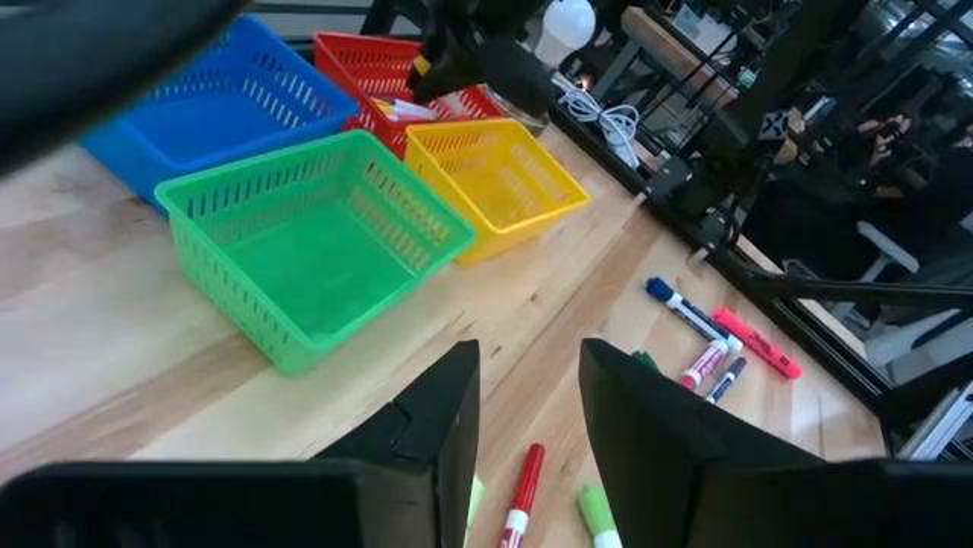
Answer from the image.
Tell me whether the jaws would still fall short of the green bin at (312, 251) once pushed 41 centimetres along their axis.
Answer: no
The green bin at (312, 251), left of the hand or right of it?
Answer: Easy: left.
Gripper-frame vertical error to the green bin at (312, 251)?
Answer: It's 3.9 centimetres down.
